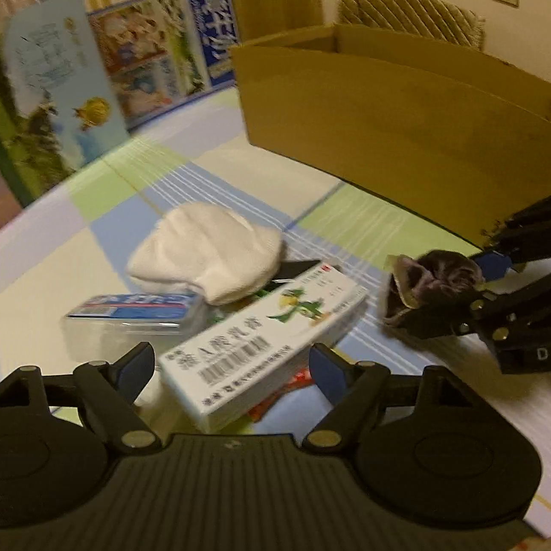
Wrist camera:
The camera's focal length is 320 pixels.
Pushing the cardboard box at x=437, y=128 rightward: does that bring it nearer the image centre?
(A) no (B) yes
(A)
Which border of the image, left or right, is farther from the cardboard box at x=437, y=128?
(A) right (B) left
(B)
